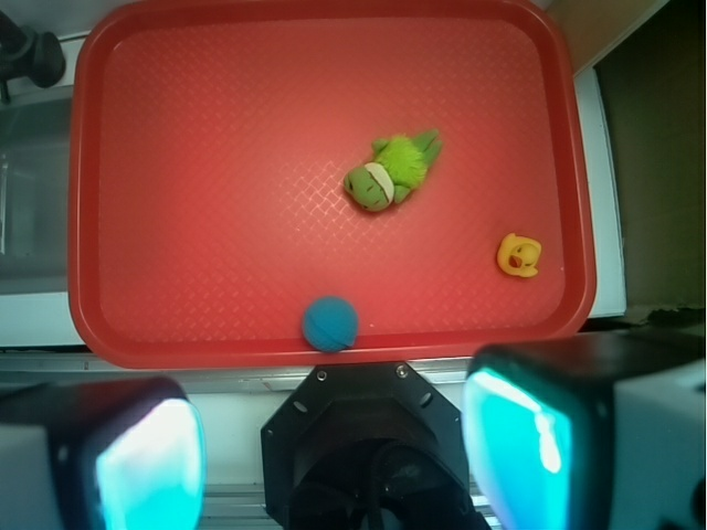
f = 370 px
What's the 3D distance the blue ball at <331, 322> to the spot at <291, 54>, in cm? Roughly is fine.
22 centimetres.
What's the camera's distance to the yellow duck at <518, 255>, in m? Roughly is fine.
0.27 metres.
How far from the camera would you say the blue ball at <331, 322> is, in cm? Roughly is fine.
26 centimetres.
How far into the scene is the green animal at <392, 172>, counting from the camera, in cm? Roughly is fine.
27 centimetres.
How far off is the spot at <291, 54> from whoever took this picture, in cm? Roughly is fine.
29 centimetres.
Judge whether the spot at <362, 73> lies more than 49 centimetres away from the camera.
Nope.
